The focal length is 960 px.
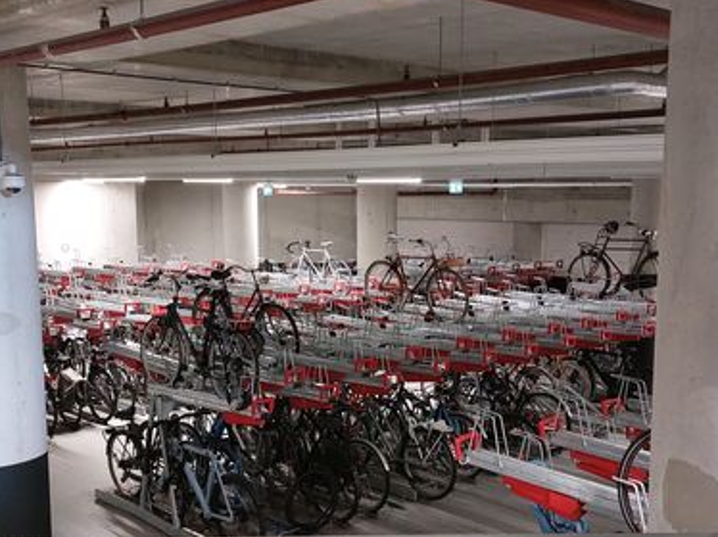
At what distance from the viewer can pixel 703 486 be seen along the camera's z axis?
261 centimetres

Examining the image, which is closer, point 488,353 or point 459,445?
point 459,445

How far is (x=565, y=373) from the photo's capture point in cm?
1167

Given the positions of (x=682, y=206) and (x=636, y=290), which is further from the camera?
(x=636, y=290)

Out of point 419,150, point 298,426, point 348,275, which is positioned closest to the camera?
point 419,150

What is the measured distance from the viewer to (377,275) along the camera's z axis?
19.5m

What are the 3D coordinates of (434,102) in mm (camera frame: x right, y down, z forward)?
(543, -1177, 6981)

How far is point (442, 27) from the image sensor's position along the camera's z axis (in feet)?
24.2

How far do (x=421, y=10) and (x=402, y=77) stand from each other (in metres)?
3.36

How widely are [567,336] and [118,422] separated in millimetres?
6106

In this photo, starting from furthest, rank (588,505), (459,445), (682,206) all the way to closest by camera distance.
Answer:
(459,445), (588,505), (682,206)

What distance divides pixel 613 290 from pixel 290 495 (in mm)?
6796

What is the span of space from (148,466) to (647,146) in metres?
4.91

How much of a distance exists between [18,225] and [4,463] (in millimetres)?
1563

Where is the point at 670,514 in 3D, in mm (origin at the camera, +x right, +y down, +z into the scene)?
(894, 706, 2690)

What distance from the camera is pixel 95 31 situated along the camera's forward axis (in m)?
5.20

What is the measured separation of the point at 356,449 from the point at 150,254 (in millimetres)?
18640

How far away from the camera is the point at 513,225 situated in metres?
27.7

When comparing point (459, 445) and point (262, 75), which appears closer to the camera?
point (459, 445)

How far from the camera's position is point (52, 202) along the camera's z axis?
2246cm

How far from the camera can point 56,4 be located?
15.9 ft

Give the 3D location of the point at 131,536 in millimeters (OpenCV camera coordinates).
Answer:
(-1923, 2262, 7983)

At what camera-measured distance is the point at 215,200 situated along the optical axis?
82.5 ft
